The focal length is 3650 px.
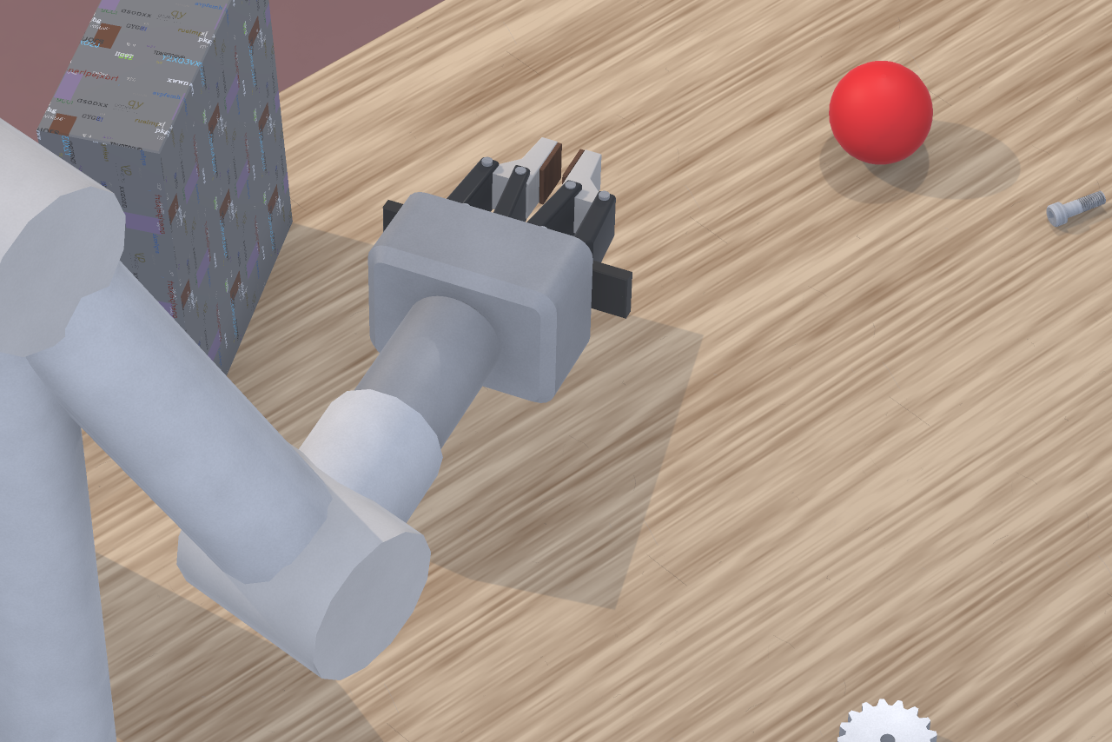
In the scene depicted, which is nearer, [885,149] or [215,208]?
[215,208]

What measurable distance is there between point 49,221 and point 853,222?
2.828ft

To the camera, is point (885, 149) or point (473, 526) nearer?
point (473, 526)

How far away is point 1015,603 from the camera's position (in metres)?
1.815

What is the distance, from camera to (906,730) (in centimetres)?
174.9

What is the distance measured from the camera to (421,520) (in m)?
1.854

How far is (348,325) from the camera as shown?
193.9cm

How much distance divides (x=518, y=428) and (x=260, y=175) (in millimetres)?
189

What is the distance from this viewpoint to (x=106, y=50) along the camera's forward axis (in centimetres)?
177.0

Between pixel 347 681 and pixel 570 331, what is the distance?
1.304 feet

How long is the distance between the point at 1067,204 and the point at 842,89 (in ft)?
0.449

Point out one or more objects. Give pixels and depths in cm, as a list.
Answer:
- ball (881, 112): 196.4 cm

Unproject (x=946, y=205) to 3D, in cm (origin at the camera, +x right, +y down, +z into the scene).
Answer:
(21.3, -9.0, 198.6)

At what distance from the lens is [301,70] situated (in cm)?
320.0

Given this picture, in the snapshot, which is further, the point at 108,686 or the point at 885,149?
the point at 885,149

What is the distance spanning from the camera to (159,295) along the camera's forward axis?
5.940ft

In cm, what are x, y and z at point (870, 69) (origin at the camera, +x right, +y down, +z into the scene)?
(17.1, -16.4, 197.7)

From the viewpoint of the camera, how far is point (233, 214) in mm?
1869
